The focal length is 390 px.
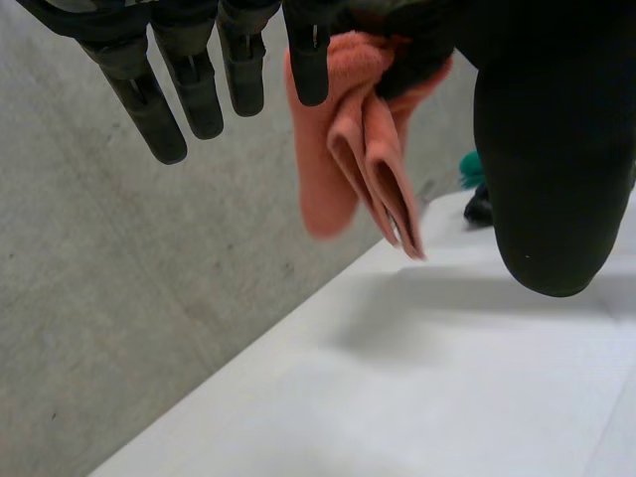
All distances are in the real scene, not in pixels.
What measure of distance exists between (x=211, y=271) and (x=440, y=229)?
0.431 metres

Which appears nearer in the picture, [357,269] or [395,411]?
[395,411]

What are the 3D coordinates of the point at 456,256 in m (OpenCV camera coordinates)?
(0.210, 0.023, 0.594)

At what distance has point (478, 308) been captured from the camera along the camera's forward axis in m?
0.443

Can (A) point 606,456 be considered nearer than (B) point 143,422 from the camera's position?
Yes

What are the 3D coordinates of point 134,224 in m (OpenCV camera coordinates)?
(-0.290, -0.028, 0.612)

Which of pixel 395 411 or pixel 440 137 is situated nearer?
pixel 395 411

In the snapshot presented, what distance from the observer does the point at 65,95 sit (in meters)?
0.573

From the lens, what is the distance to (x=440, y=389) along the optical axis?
1.174 feet

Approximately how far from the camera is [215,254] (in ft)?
2.226

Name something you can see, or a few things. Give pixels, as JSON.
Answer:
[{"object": "towel", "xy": [358, 149]}]

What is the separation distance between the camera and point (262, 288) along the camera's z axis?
2.371 feet

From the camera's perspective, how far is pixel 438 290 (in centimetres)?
52.8

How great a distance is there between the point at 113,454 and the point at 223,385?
0.607 feet

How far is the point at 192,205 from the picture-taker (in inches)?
26.10

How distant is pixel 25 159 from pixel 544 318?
0.679 metres

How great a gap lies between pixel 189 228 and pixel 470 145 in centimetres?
81.3

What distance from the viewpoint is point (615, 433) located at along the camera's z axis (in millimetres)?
246
